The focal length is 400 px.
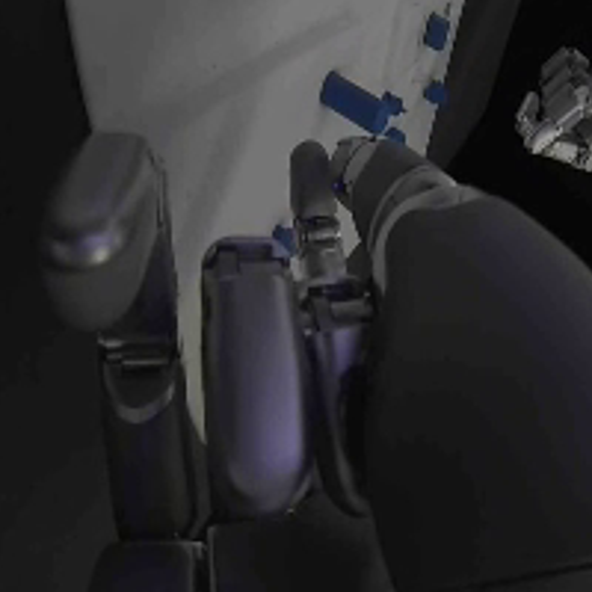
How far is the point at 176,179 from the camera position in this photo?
0.501ft

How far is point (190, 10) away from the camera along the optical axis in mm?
134

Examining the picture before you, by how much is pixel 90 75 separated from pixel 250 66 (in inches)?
2.91

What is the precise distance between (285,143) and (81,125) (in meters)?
0.101

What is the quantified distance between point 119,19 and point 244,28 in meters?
0.058

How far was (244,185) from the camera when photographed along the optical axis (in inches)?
7.44

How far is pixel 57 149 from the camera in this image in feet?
0.422

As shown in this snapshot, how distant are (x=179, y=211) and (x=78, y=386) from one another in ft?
0.284

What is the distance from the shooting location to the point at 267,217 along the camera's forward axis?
0.218 meters

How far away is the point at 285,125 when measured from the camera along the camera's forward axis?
0.193 m

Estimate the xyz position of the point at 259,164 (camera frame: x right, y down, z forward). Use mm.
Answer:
(-19, -50, 190)

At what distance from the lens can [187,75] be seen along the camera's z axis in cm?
14.9

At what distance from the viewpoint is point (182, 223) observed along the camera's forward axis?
0.167 metres

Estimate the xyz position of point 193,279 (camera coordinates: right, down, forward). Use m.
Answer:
(-0.049, -0.006, 0.192)

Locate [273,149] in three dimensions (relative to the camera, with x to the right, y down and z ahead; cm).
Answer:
(-1.2, -5.7, 19.4)

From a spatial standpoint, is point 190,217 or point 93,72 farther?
point 190,217

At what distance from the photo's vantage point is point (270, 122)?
0.600 ft

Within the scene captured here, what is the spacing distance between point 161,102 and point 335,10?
109 mm

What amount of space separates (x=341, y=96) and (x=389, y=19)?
0.091 meters
